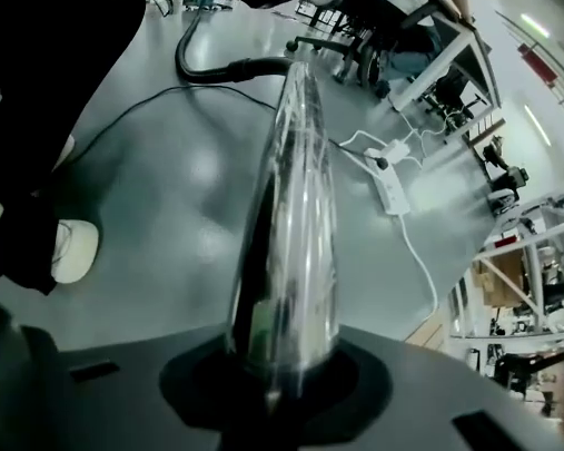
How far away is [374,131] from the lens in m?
0.606

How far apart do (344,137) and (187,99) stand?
19.69 inches

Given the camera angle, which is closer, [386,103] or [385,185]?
[385,185]

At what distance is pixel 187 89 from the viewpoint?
1.314ft

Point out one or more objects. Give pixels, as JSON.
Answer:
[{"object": "tube", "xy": [287, 208]}, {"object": "hose", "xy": [226, 71]}]

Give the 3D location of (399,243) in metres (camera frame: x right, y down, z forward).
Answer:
(0.333, 0.047, 0.420)

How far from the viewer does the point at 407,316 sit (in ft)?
1.139

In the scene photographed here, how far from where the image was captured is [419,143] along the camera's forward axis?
31.76 inches

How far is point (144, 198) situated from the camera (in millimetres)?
269

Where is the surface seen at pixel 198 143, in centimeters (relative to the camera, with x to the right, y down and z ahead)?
(-19.2, -19.3, 34.7)

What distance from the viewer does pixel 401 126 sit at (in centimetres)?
77.5

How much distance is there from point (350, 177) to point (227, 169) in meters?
0.328

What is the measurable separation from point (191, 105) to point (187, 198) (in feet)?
1.004

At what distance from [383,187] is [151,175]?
0.579 m

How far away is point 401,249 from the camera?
1.356 ft

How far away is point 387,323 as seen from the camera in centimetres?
32.5

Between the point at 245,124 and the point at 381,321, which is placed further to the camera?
the point at 245,124

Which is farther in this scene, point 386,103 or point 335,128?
point 386,103
